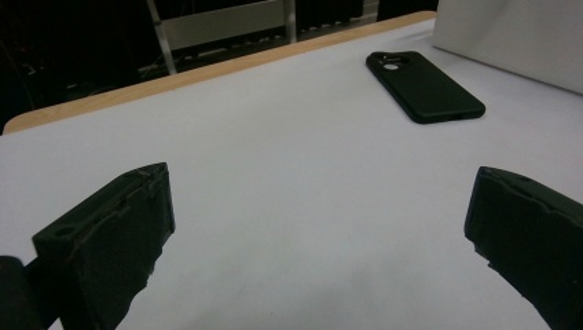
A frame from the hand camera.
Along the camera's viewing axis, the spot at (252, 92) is 36.4 cm out.
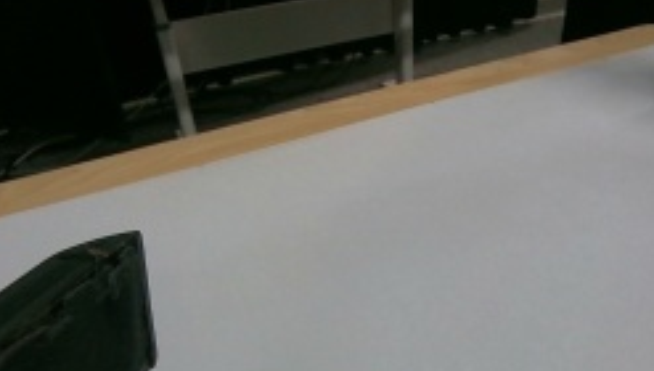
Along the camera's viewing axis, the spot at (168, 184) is 41.1 cm out.
